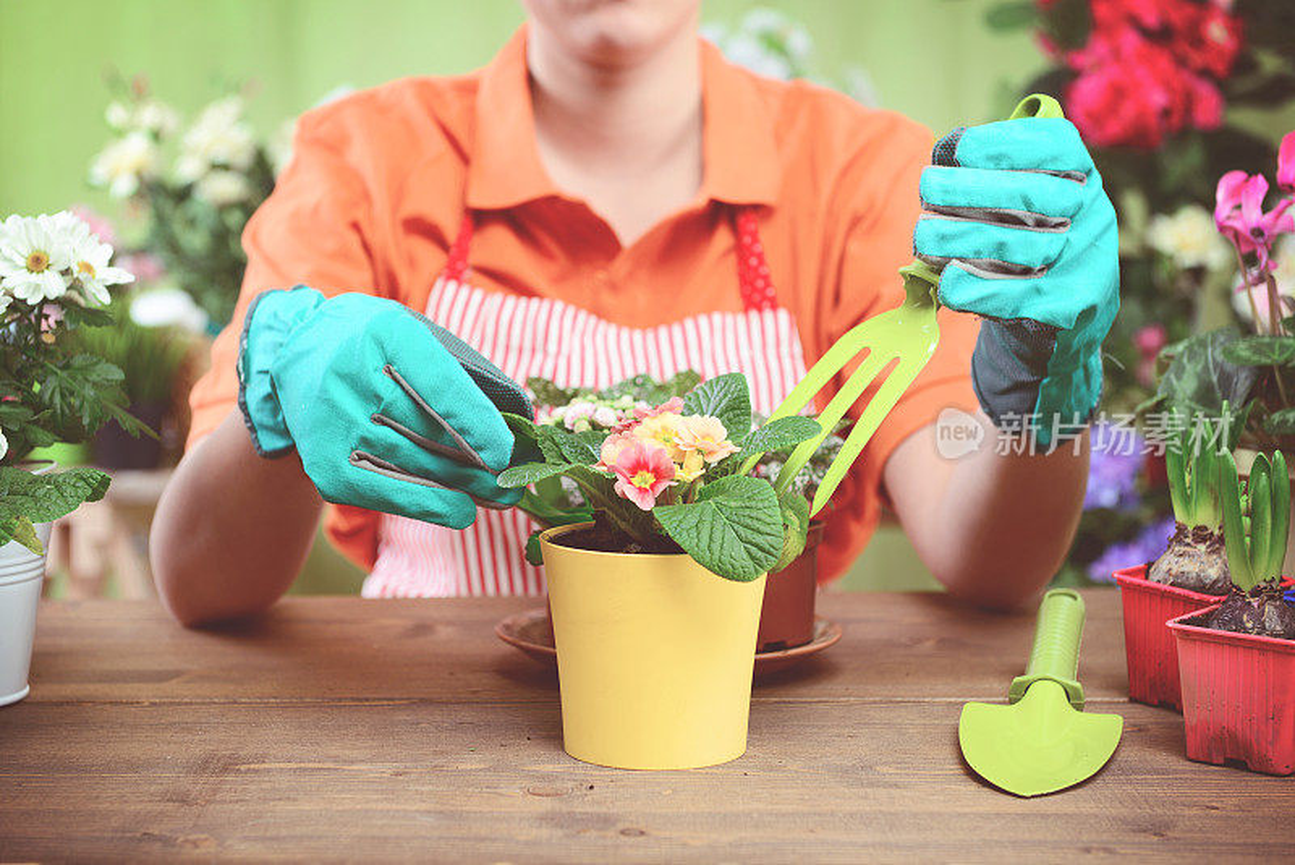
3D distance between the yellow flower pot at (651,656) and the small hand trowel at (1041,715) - 22 centimetres
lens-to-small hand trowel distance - 93 centimetres
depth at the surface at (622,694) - 88 centimetres
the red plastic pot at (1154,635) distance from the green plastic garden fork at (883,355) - 23 centimetres
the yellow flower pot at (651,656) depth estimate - 87 centimetres
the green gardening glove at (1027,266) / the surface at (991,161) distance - 6 centimetres
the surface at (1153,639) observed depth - 97 centimetres
